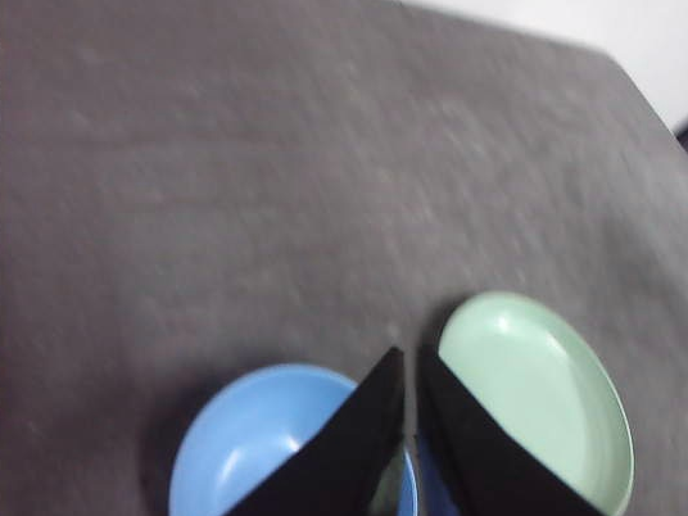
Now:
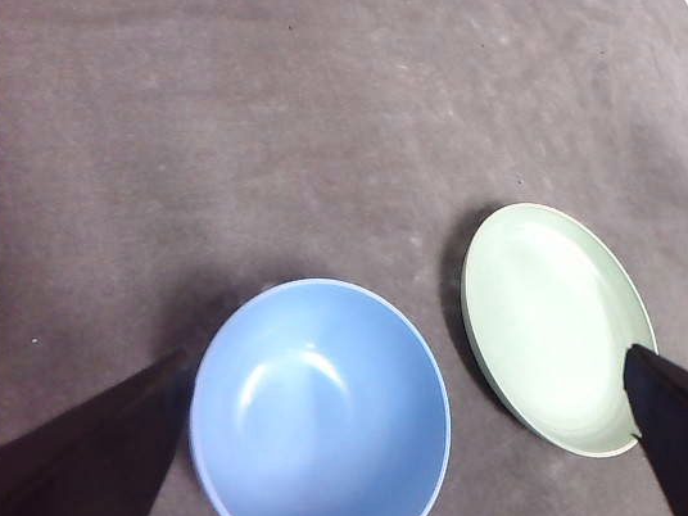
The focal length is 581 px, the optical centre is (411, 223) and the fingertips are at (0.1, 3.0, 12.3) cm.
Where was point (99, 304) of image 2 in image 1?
[93, 393]
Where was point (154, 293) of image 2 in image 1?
[143, 382]
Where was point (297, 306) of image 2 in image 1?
[274, 392]
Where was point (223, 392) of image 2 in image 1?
[202, 475]
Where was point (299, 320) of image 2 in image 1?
[276, 406]
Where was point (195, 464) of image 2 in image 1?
out of view
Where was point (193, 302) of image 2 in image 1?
[178, 390]
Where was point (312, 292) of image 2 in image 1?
[289, 379]
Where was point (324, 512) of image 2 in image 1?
out of view
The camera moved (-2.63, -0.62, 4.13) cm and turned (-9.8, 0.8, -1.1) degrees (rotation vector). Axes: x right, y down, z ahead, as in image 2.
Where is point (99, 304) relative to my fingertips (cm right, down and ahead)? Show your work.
In image 1: (93, 393)
Lens distortion: small
Without the rotation = (93, 393) rotated by (9.8, -0.8, 1.1) degrees = (91, 284)
Disparity in y = 284 - 304 = -20 px
Pixels from centre = 284 - 223 = 61 px
Depth = (focal length * move down - pixels from centre * move ahead) / disparity = (581 * (-0.62) - 61 * 4.13) / (-20) = (-360.22 - 251.93) / (-20) = -612.15 / (-20) = 30.6 cm
Right of the camera = (x - centre x) * depth / focal length = (99 - 411) * 30.6 / 581 = -16.4 cm
Down from the camera = (y - centre y) * depth / focal length = (304 - 223) * 30.6 / 581 = 4.3 cm
Offset = (right, down, depth) - fingertips = (-16.4, 4.3, 30.6) - (0.1, 3.0, 12.3) = (-16.5, 1.3, 18.3) cm
Between the fingers? no
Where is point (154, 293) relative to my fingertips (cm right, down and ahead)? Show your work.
In image 1: (143, 382)
Lens distortion: small
Without the rotation = (143, 382) rotated by (9.8, -0.8, 1.1) degrees = (139, 275)
Disparity in y = 275 - 293 = -18 px
Pixels from centre = 275 - 223 = 52 px
Depth = (focal length * move down - pixels from centre * move ahead) / disparity = (581 * (-0.62) - 52 * 4.13) / (-18) = (-360.22 - 214.76) / (-18) = -574.98 / (-18) = 31.9 cm
Right of the camera = (x - centre x) * depth / focal length = (154 - 411) * 31.9 / 581 = -14.1 cm
Down from the camera = (y - centre y) * depth / focal length = (293 - 223) * 31.9 / 581 = 3.8 cm
Offset = (right, down, depth) - fingertips = (-14.1, 3.8, 31.9) - (0.1, 3.0, 12.3) = (-14.2, 0.8, 19.6) cm
Between the fingers? no
